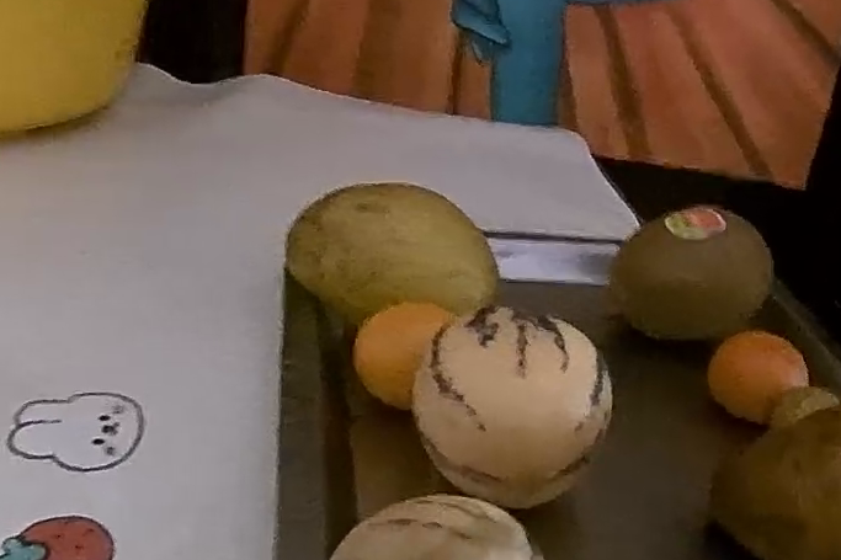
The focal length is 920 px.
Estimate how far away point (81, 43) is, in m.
0.44
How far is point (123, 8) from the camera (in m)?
0.45
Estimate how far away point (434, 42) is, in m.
0.81
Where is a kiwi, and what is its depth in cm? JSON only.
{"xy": [691, 277], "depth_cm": 31.4}
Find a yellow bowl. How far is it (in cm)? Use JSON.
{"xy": [35, 49], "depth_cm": 42.3}
